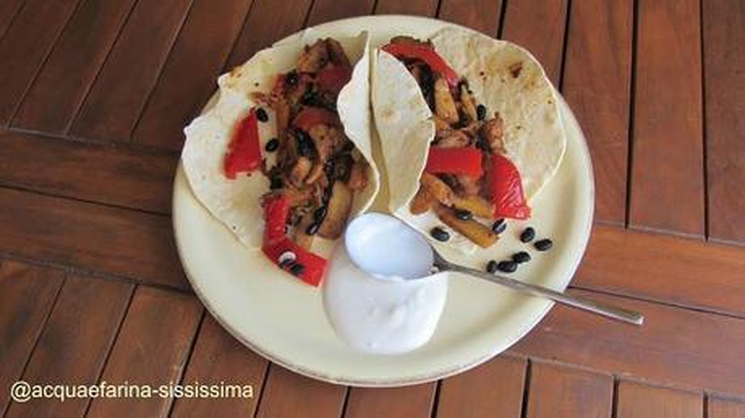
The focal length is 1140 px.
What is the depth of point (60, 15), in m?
0.99
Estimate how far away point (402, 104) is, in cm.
81.9
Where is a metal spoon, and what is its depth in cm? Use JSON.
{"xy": [420, 258], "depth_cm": 76.9}
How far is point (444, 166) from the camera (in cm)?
79.2
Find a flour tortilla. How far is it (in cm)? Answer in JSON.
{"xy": [488, 89], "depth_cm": 84.5}
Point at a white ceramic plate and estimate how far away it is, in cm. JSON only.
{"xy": [468, 302], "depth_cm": 76.9}
